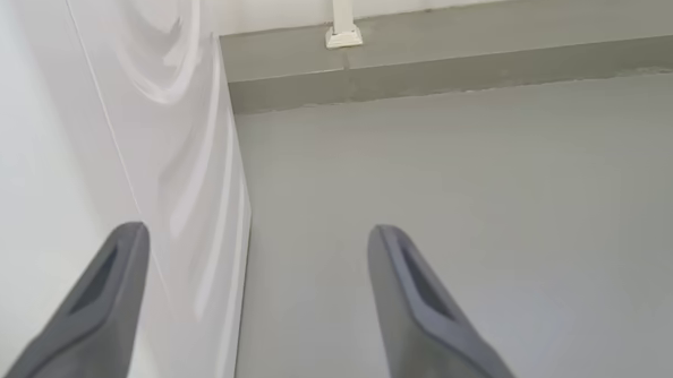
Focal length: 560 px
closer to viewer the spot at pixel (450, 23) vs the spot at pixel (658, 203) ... spot at pixel (658, 203)
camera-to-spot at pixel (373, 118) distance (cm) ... 97.2
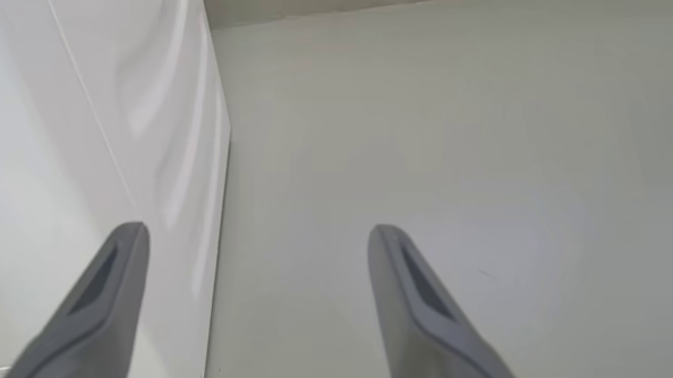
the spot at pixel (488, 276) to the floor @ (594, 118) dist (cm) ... 28.3
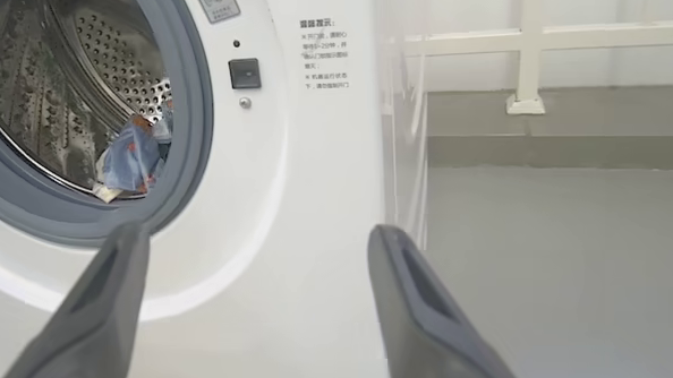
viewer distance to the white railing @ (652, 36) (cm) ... 105.5
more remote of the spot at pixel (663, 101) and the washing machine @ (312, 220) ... spot at pixel (663, 101)
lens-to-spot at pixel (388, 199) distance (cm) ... 40.2
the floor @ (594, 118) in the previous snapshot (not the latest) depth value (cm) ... 71.1
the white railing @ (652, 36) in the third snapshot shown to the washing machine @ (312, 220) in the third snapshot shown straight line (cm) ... 91.1
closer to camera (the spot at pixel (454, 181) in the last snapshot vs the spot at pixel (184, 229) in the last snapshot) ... spot at pixel (184, 229) in the last snapshot
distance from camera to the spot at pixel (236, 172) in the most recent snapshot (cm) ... 42.6
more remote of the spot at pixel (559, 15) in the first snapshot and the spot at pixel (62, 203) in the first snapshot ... spot at pixel (559, 15) in the first snapshot
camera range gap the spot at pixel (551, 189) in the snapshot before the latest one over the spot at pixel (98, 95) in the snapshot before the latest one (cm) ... 34.6
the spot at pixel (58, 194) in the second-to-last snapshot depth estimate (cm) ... 25.2
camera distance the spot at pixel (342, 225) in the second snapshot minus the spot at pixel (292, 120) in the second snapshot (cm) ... -13.3
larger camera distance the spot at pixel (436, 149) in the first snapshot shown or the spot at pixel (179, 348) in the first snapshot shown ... spot at pixel (436, 149) in the first snapshot shown
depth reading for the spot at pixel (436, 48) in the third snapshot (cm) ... 109.9
